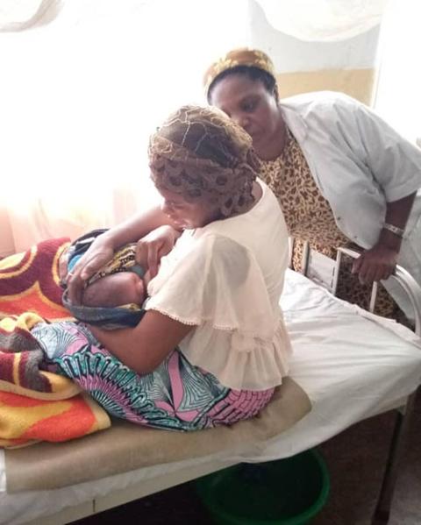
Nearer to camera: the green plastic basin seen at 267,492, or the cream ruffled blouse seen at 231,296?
the cream ruffled blouse
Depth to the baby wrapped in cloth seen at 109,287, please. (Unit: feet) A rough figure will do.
6 feet
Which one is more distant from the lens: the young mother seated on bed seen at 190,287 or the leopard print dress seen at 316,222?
the leopard print dress
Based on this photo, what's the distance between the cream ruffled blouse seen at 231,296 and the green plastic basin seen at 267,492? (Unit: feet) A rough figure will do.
3 feet
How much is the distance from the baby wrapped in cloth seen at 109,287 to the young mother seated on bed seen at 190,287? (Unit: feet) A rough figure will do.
1 foot
